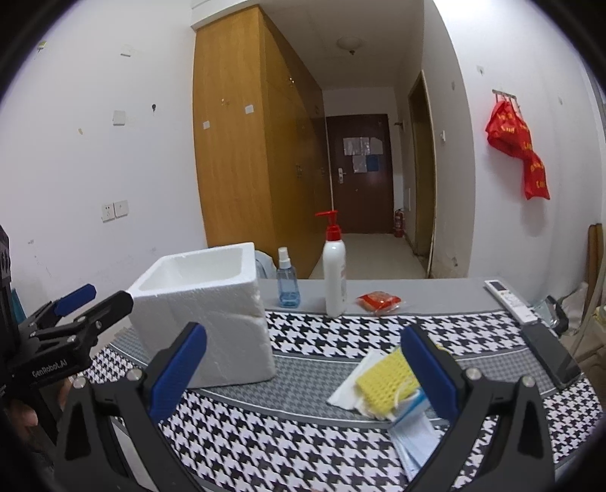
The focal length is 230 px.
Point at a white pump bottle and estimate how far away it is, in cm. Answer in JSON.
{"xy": [334, 278], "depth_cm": 41.4}
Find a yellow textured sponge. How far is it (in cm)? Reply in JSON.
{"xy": [388, 381], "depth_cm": 23.6}
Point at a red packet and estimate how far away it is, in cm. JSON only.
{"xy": [379, 302], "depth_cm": 43.1}
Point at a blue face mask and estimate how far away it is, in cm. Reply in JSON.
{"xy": [413, 435], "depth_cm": 18.0}
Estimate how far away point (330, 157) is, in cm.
362.4
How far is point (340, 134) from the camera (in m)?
3.436
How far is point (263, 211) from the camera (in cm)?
152.0
